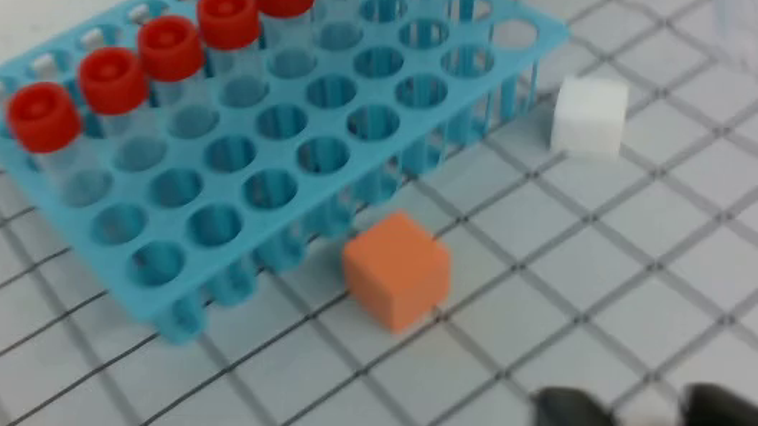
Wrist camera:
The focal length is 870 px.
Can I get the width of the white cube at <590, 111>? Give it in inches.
~1.3 in

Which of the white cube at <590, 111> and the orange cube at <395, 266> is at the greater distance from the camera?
the white cube

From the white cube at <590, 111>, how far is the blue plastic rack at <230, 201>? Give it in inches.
~7.7 in

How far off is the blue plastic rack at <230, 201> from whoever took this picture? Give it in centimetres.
~40.7 cm

